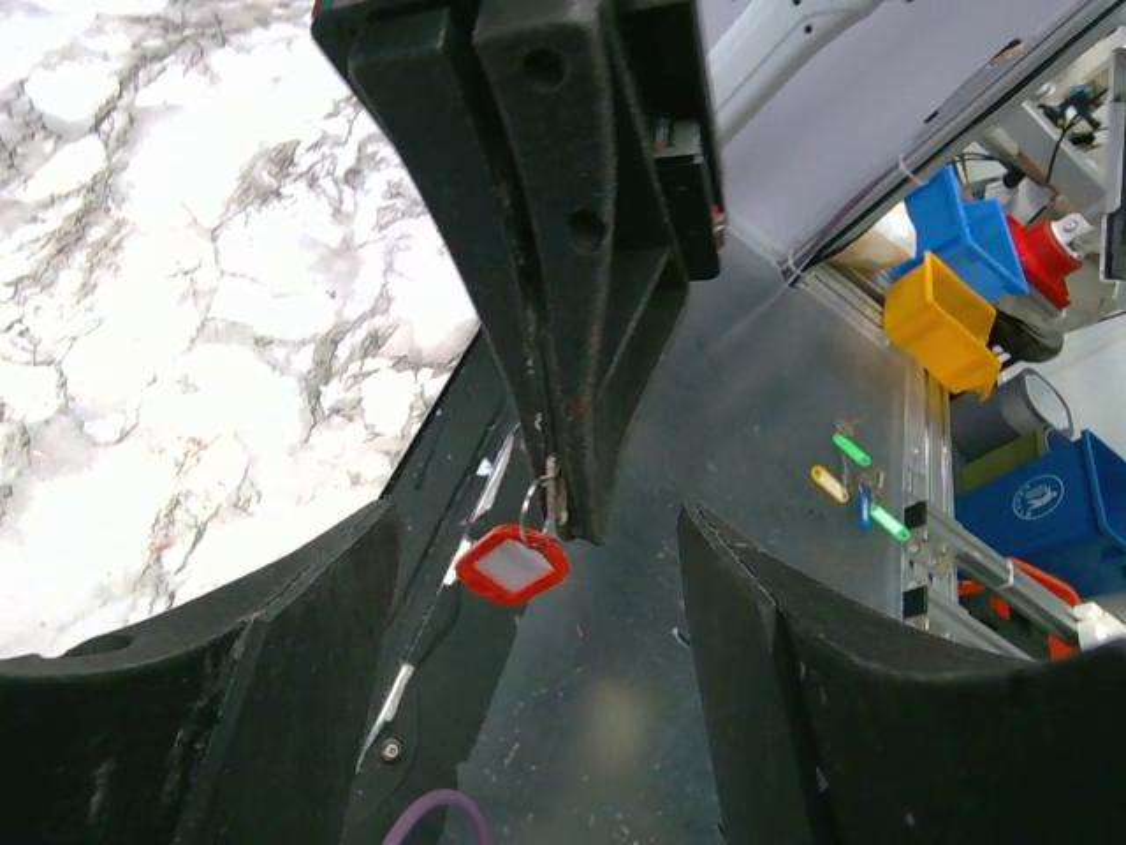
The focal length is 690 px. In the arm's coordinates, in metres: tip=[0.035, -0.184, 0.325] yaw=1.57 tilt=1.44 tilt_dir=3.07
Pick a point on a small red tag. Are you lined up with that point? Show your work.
Small red tag: at (512, 564)
Where the gripper would land if lowered straight down: (277, 717)
Error right in the image ~ 0.011 m
Error up in the image ~ 0.003 m
Image right, in the arm's axes = (cos(yaw), sin(yaw)) = (cos(1.57), sin(1.57)) = (0.001, 1.000)
Image up, in the arm's axes = (-sin(yaw), cos(yaw)) = (-1.000, 0.001)
Move = error right * image right + error up * image up = 0.011 * (0.001, 1.000) + 0.003 * (-1.000, 0.001) = (-0.003, 0.011) m
Goal = tip + move = (0.035, -0.184) + (-0.003, 0.011) = (0.032, -0.173) m
Distance to move = sqrt((-0.003)**2 + 0.011**2) = 0.011 m
Lined up (within 0.02 m)? 0.011 < 0.02, so yes
